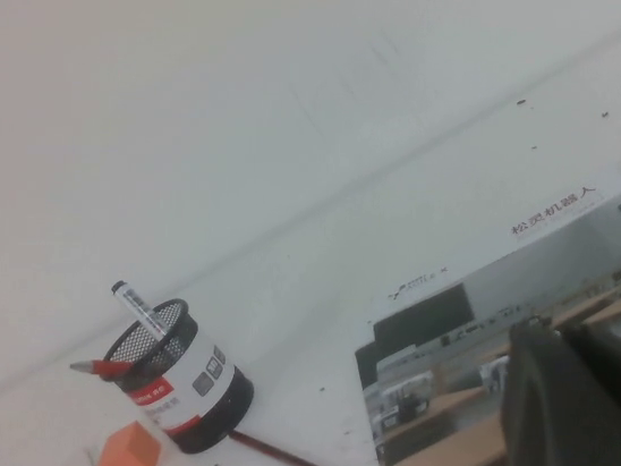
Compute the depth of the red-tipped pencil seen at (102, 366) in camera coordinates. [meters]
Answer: Approx. 0.569 meters.
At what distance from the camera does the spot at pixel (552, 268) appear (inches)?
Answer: Approx. 18.9 inches.
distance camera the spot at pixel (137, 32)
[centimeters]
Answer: Approx. 79.6 centimeters.
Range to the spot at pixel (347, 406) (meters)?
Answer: Approx. 0.498 meters.
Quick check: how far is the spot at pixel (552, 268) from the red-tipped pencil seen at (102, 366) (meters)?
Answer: Approx. 0.363 meters.
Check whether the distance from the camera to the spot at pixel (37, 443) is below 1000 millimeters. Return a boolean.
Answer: True
